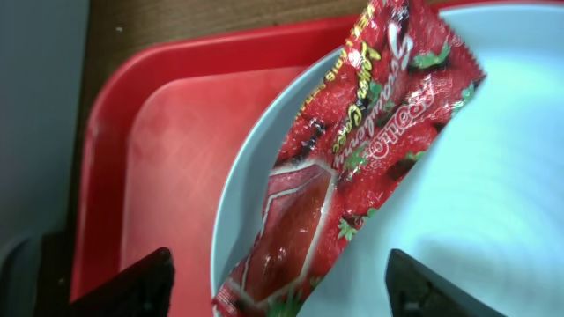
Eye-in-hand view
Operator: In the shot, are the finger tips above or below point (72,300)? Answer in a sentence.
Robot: In the shot, the finger tips are above point (72,300).
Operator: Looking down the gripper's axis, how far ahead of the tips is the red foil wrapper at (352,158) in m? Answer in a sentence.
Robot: Looking down the gripper's axis, the fingertips are behind the red foil wrapper at (352,158) by 0.020 m.
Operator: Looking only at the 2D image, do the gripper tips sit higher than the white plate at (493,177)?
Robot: No.
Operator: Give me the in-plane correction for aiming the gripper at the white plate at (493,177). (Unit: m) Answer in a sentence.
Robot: To point right at the white plate at (493,177), I need to shift 0.081 m to the right and 0.020 m up.
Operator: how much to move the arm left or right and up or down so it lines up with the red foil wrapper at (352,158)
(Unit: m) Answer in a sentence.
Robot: For the TCP to aim directly at the red foil wrapper at (352,158), the required in-plane correction is 0.026 m to the right and 0.029 m up.
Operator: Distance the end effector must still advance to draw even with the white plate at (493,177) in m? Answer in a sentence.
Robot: Along where the gripper points, the separation between its tips and the white plate at (493,177) is 0.023 m.
